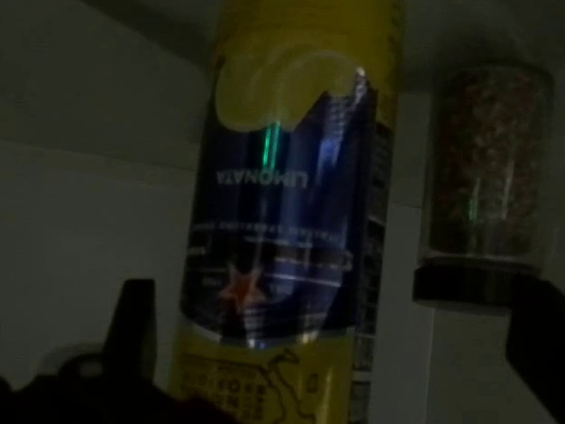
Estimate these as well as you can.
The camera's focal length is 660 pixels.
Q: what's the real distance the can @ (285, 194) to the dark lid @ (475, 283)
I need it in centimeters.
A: 9.5 centimeters
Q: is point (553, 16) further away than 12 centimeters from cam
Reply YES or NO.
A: YES
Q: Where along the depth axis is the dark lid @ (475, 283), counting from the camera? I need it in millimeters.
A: 235 millimeters
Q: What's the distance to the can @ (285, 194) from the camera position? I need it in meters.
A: 0.172 meters
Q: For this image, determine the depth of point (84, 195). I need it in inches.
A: 17.6 inches
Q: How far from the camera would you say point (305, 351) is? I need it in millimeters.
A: 166 millimeters
